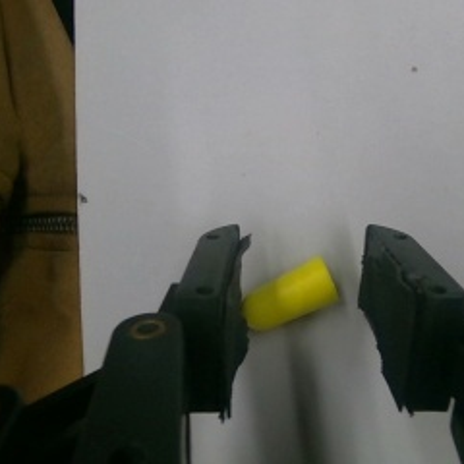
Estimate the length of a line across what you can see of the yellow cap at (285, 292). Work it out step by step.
True size ≈ 1.2 cm
Edges: (278, 277), (299, 318)
Size in the image = √((299 - 278)² + (318 - 277)²) = 46 px
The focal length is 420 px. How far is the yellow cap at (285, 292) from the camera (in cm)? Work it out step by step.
Distance = focal length · true size / size in the image = 420 · 1.2 / 46 = 11.0 cm
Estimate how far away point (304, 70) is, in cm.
12.4
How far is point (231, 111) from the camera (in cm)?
12.3
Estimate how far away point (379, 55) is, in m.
0.12
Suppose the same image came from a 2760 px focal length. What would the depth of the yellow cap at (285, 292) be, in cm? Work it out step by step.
Distance = focal length · true size / size in the image = 2760 · 1.2 / 46 = 72.0 cm
